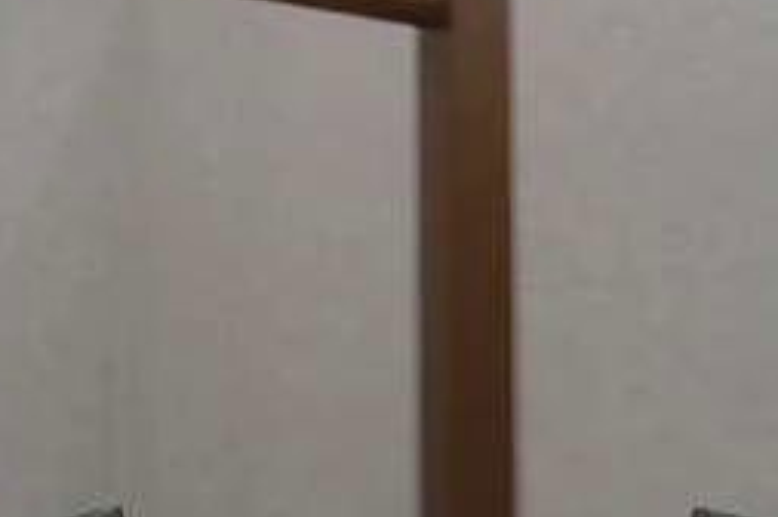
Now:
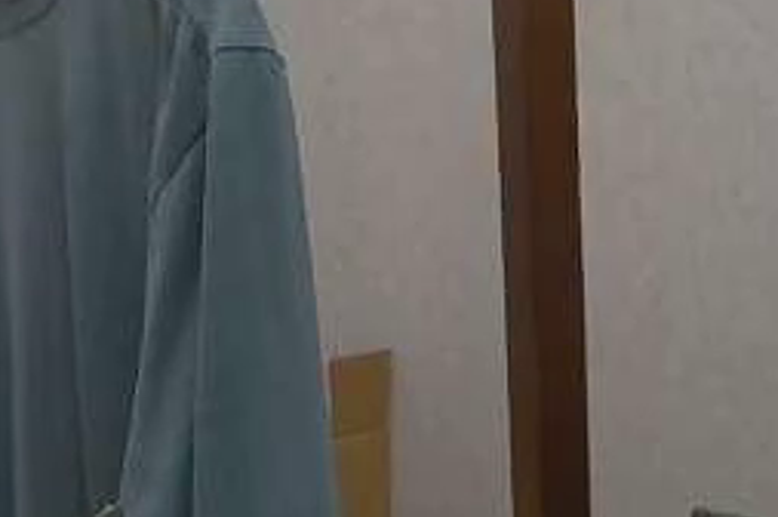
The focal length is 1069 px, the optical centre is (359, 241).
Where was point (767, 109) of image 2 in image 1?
[711, 467]
